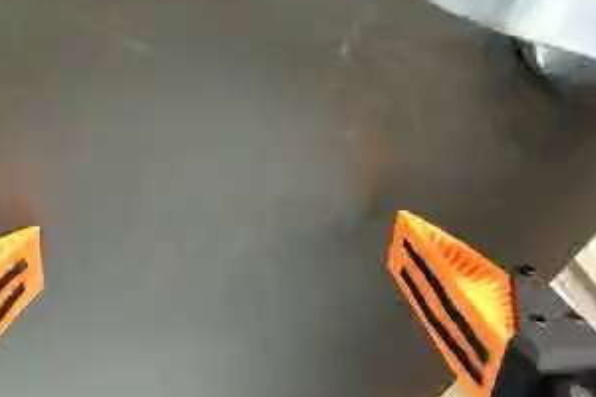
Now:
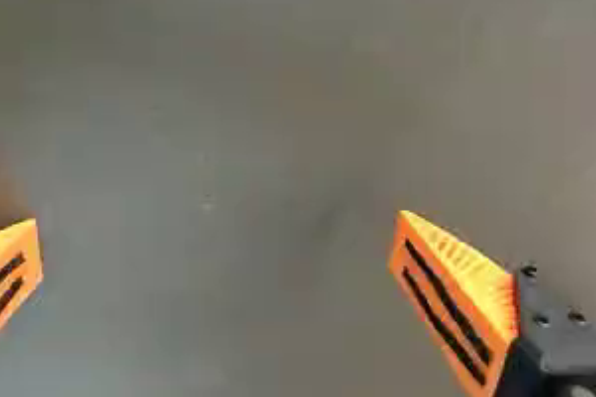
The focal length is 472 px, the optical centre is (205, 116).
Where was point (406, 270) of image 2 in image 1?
on the gripper
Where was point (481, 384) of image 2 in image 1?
on the gripper
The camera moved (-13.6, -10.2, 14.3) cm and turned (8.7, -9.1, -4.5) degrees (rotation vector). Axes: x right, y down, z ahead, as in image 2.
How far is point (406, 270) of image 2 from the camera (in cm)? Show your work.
Same point in image 1: it moves with the camera, so can't triangulate
Depth ≈ 17.2 cm
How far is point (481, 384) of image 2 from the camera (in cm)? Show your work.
Same point in image 1: it moves with the camera, so can't triangulate
Depth ≈ 12.3 cm
